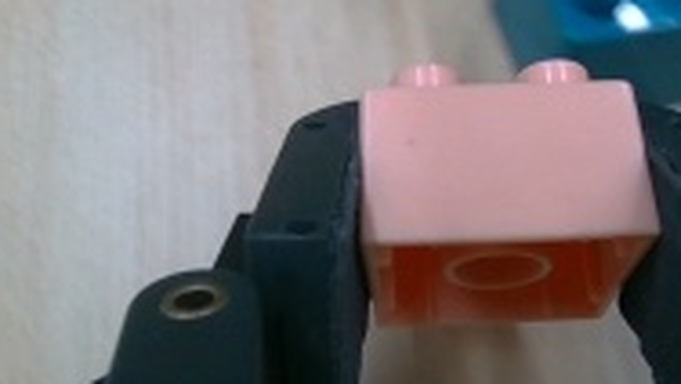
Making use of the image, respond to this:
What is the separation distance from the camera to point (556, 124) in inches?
3.42

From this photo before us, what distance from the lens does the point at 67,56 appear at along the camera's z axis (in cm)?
15.1

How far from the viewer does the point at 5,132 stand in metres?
0.14

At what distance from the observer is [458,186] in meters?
0.09

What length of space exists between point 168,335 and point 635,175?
51 millimetres

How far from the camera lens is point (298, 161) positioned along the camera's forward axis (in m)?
0.09

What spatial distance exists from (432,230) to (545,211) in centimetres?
1.2

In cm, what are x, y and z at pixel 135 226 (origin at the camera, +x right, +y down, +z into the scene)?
(-3.3, 0.5, 13.6)

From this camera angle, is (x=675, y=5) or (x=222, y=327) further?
(x=675, y=5)

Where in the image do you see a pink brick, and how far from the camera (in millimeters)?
(505,201), 84 millimeters

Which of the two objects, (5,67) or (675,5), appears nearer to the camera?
(675,5)

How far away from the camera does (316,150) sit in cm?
8.9

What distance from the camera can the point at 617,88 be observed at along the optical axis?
0.09 m

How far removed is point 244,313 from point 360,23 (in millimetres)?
93

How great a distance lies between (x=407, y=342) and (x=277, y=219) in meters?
0.06

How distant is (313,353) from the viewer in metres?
0.08

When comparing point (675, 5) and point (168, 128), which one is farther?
point (168, 128)

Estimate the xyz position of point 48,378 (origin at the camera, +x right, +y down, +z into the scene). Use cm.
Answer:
(-4.3, 2.7, 12.6)
